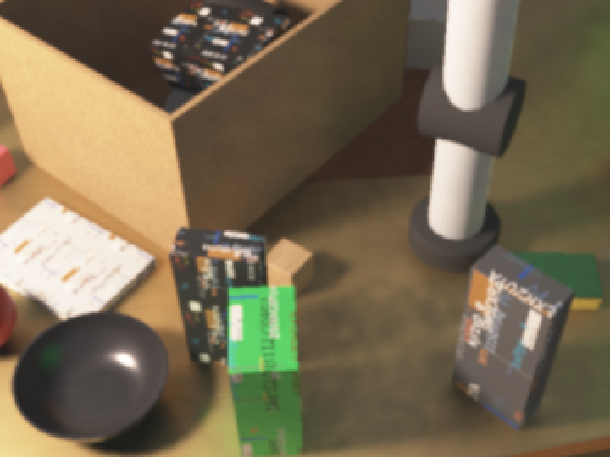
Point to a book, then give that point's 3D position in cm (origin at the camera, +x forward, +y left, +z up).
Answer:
[65, 261], at (105.9, 27.3, -3.8)

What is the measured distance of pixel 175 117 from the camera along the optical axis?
908 mm

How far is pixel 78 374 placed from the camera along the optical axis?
3.161 feet

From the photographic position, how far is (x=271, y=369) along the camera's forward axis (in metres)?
0.789

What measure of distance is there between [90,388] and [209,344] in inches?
5.16

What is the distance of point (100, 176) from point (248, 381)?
39.3 cm

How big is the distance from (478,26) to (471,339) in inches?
11.43

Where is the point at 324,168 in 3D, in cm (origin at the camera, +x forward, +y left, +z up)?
(117.6, -2.5, 7.6)

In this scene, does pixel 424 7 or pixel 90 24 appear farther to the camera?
pixel 424 7

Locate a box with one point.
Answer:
(212,43)

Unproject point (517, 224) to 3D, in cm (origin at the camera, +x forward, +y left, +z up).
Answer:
(110.3, -25.5, 0.5)

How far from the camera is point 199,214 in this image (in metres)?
1.016

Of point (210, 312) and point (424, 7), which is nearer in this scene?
point (210, 312)

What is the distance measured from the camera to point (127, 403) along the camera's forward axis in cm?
93.8

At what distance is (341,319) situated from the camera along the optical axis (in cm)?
101.1

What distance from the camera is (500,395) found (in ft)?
2.939

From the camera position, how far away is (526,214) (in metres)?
1.114

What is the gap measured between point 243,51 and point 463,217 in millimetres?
310
